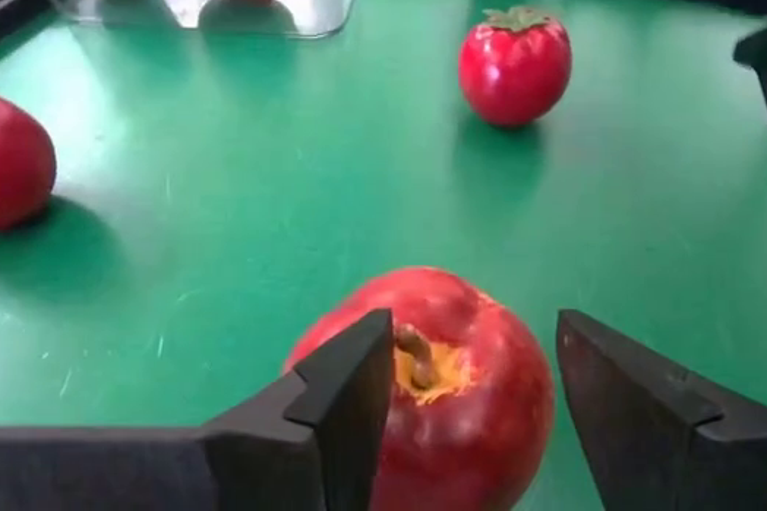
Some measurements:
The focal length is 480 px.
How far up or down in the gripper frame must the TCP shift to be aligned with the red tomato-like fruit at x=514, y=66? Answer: Up: 6.3 centimetres
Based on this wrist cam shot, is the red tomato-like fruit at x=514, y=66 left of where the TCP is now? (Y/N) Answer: N
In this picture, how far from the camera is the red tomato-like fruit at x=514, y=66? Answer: 26.7 centimetres
